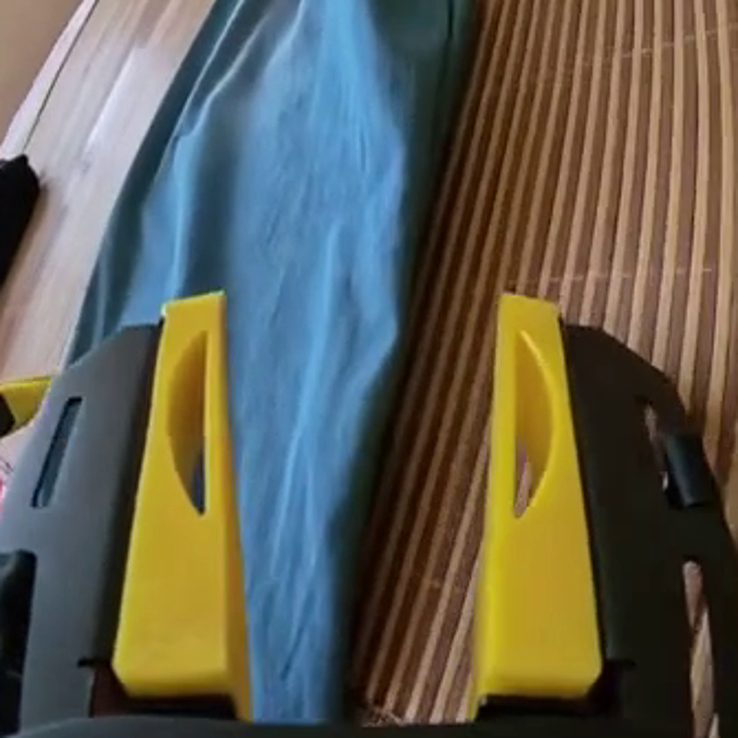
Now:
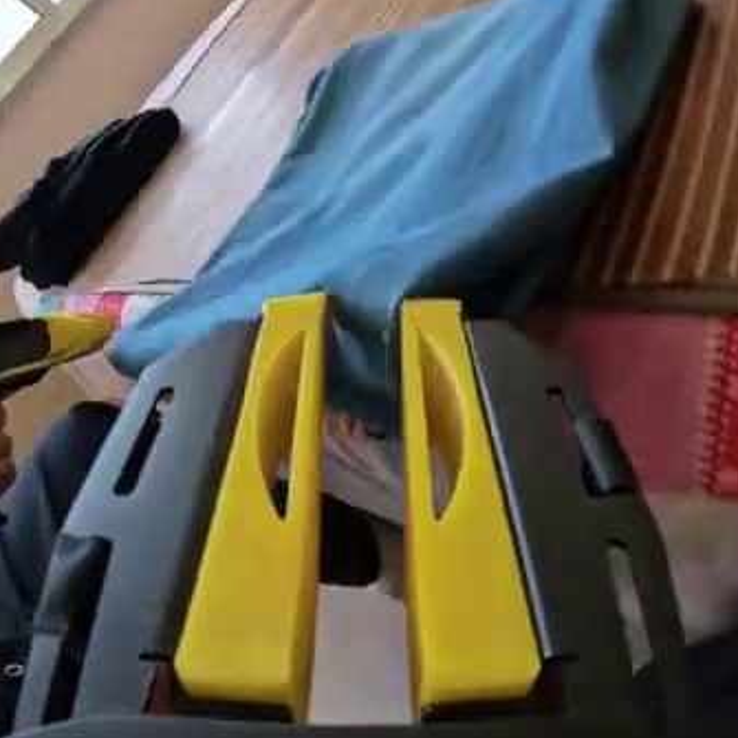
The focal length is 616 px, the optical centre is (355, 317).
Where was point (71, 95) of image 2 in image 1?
out of view
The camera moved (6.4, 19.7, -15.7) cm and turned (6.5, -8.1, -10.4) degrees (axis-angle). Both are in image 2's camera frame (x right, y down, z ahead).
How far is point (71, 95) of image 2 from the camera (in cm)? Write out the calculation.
Match in image 1: out of view, so can't triangulate
Depth ~ 160.5 cm
